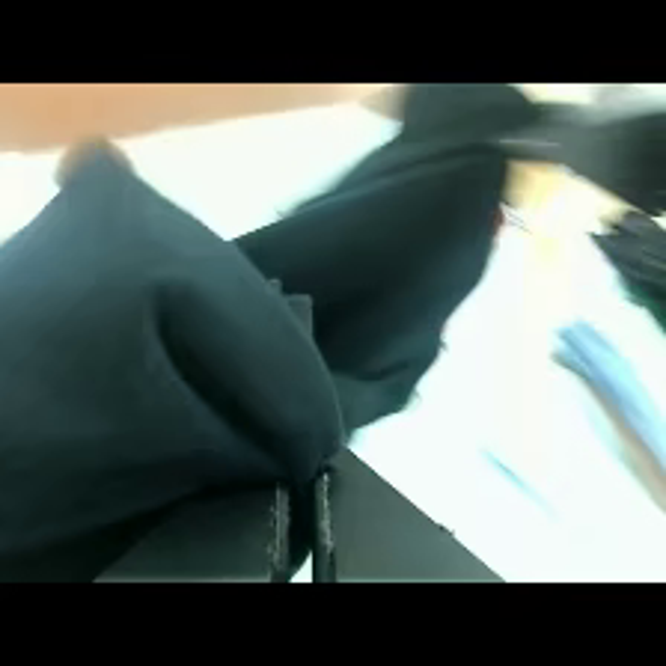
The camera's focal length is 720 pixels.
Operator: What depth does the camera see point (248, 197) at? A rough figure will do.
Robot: Around 87 cm.
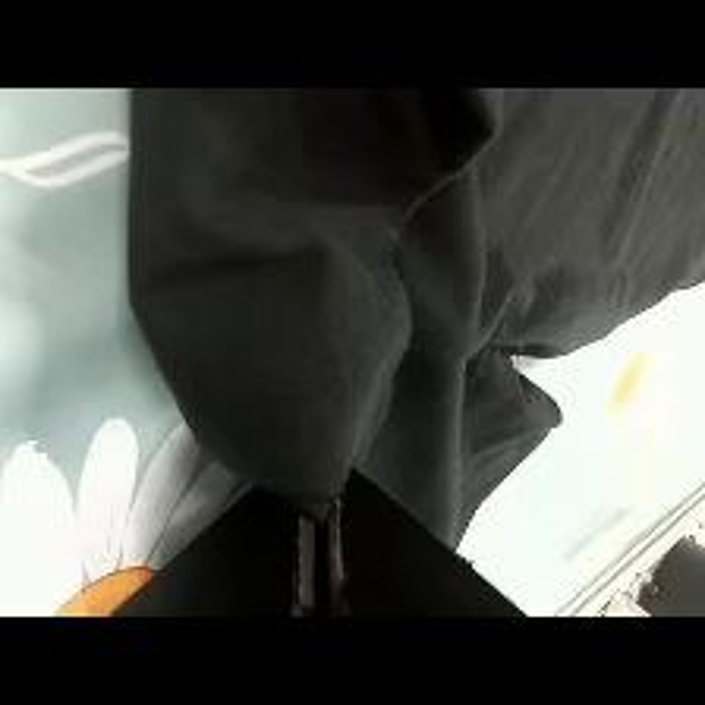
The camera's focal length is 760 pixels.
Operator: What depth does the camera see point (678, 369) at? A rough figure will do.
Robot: Around 47 cm.
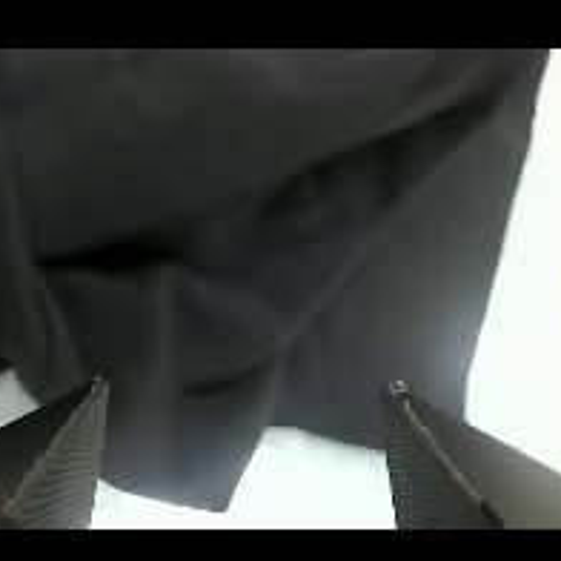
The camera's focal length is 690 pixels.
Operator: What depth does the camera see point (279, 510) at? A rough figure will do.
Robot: Around 37 cm.
